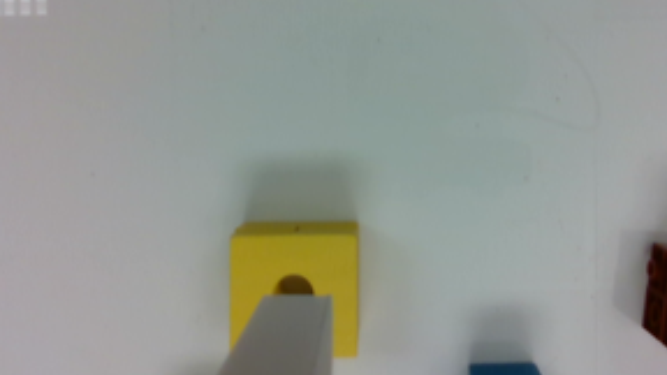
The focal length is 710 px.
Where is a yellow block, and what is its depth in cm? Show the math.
Position in the image: (276, 258)
Opposite edges: (230, 289), (357, 289)
Size in pixels = 357 - 230 = 127 px
True size ≈ 5.0 cm
Depth = focal length * true size / size in pixels = 710 * 5.0 / 127 = 28.0 cm
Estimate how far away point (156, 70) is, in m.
0.30
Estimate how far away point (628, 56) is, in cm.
30.3
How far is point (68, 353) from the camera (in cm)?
31.0
